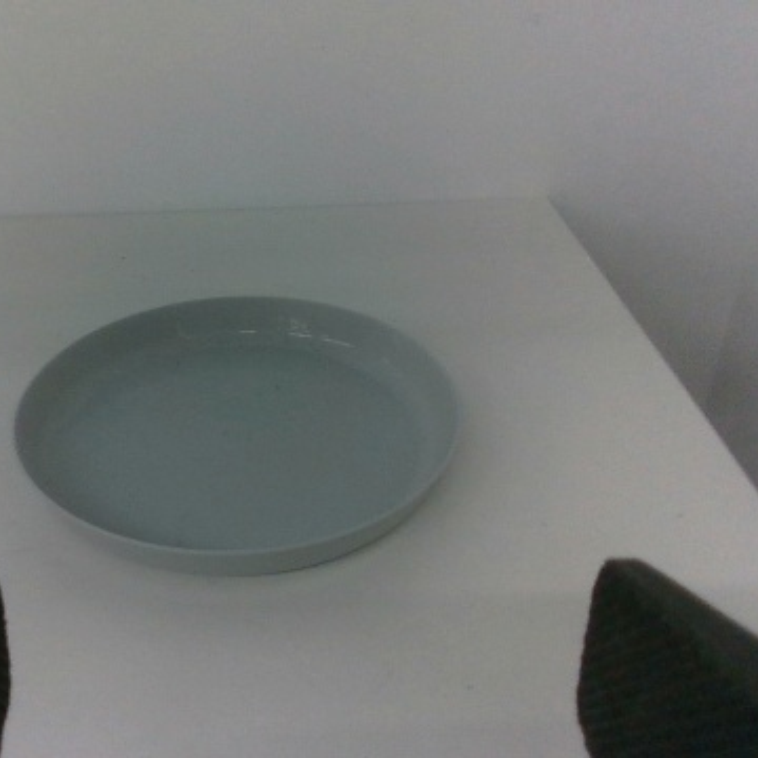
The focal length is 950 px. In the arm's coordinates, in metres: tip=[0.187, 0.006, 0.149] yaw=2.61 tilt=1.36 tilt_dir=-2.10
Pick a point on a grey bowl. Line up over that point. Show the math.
Grey bowl: pixel (234, 430)
Going straight down, the gripper lands: below the picture
Offset right in the picture ≈ -0.012 m
Offset up in the picture ≈ 0.248 m
Picture right, in the arm's axes = (cos(yaw), sin(yaw)) = (cos(2.61), sin(2.61)) = (-0.862, 0.507)
Picture up, in the arm's axes = (-sin(yaw), cos(yaw)) = (-0.507, -0.862)
Move = offset right × picture right + offset up × picture up = -0.012 × (-0.862, 0.507) + 0.248 × (-0.507, -0.862) = (-0.115, -0.220) m
New position = tip + move = (0.187, 0.006) + (-0.115, -0.220) = (0.072, -0.214) m
Length of the move = √((-0.115)² + (-0.220)²) = 0.248 m
Already lined up (within 0.02 m)? 0.248 ≥ 0.02, so no
